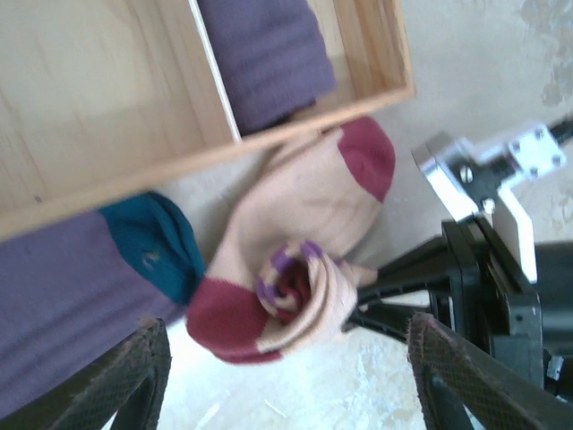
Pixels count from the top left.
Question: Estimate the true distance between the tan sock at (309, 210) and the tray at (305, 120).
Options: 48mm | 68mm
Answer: 68mm

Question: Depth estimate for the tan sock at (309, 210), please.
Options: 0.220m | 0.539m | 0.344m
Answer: 0.220m

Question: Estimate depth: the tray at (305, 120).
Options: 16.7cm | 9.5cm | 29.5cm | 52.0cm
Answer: 16.7cm

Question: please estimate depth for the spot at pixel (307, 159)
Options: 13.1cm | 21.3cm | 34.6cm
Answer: 21.3cm

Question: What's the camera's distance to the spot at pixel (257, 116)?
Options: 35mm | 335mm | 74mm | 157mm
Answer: 157mm

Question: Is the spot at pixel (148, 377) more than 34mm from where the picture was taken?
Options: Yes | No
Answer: Yes

